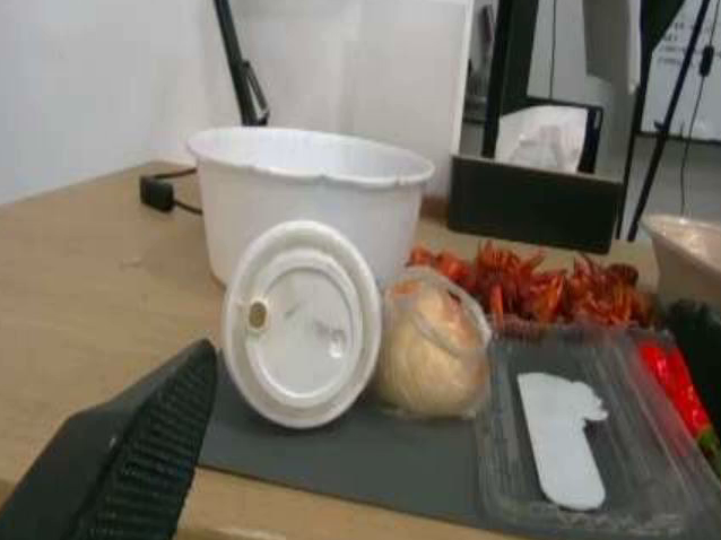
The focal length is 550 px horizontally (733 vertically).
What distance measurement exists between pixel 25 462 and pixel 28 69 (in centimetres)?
80.9

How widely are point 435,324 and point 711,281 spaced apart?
272mm

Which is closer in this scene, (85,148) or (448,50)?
(448,50)

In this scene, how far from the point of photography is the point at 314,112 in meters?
0.85

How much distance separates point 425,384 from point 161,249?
336 mm

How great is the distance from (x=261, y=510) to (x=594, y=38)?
1466 mm

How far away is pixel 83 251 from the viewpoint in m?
0.52

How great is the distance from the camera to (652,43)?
1.24m

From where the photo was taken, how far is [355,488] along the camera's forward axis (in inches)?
10.61

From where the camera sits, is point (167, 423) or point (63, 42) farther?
point (63, 42)

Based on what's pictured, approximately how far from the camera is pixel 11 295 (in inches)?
16.87

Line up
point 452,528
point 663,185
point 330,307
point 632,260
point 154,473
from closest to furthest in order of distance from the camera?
point 154,473
point 452,528
point 330,307
point 632,260
point 663,185

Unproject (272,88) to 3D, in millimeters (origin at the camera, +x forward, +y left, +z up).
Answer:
(856, 129, 206)

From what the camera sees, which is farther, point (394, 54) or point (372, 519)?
point (394, 54)

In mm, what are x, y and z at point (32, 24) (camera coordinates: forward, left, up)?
(900, 511, 288)

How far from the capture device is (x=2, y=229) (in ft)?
1.81

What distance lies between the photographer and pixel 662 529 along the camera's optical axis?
23.6 cm

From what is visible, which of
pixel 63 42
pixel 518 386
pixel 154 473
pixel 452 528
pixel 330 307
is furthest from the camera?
pixel 63 42

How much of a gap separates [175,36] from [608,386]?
2.469 ft

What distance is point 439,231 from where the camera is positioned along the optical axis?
2.415ft

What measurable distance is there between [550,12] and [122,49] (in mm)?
2093

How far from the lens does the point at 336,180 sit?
1.339 feet

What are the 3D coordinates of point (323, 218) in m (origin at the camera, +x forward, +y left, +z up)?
(0.416, 0.025, 0.028)
